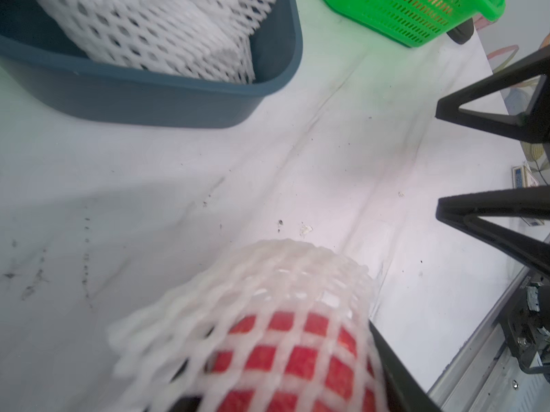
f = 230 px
Prompt: Based on this photo, what's the distance between pixel (437, 312) and pixel (92, 391), in inches?
Response: ~11.6 in

Prompt: What distance separates pixel (265, 158) from the camera, in inches?
Response: ~7.4 in

Prompt: In three-dimensional space, how far apart are pixel (243, 141) and pixel (343, 18), in inches?
Response: ~8.6 in

Prompt: Q: distance between pixel (265, 158) and pixel (520, 29), in inches?
Response: ~27.6 in

Prompt: Say the depth of pixel (476, 199). [inches]
Response: ~4.0 in

Prompt: Guess how far pixel (92, 391) is from the lens. [inches]
Response: ~4.9 in

